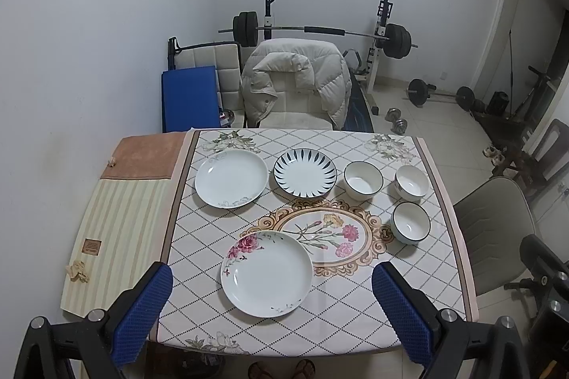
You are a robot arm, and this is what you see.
The physical width of the plate seen at (x=268, y=268) comes out to 0.210 m.
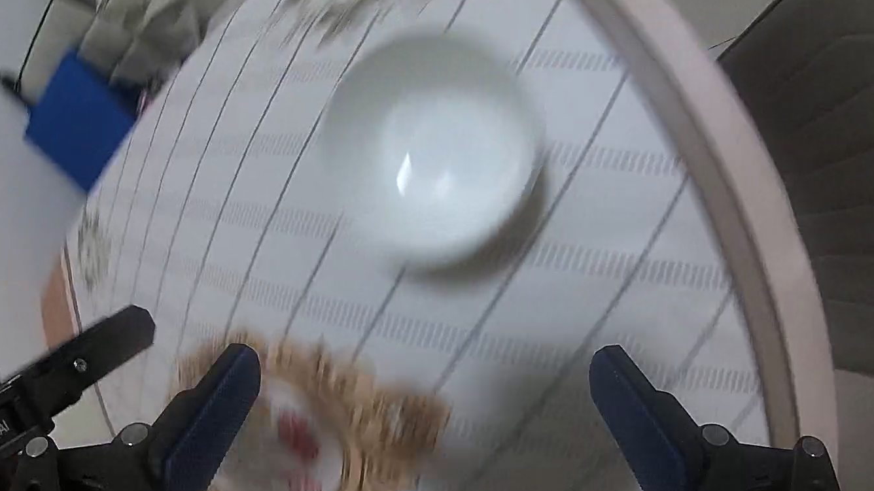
The physical width of the bowl seen at (x=432, y=132) comes out to 0.118 m.
